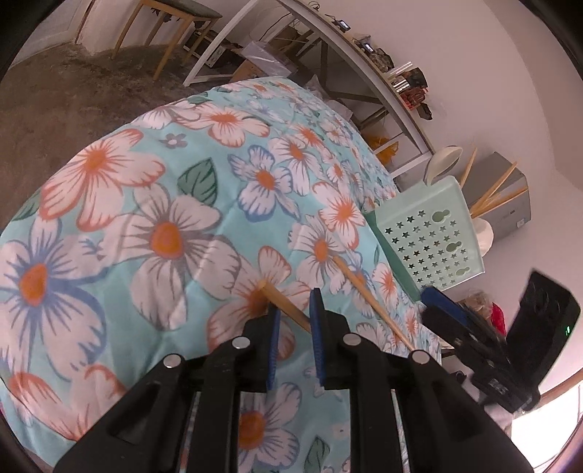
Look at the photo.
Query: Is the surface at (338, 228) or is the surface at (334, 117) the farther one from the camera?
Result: the surface at (334, 117)
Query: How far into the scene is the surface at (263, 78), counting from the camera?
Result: 12.1 inches
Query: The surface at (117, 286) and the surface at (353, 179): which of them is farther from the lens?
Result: the surface at (353, 179)
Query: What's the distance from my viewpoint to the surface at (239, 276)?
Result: 4.3 inches
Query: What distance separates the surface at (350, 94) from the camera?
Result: 56.5 inches
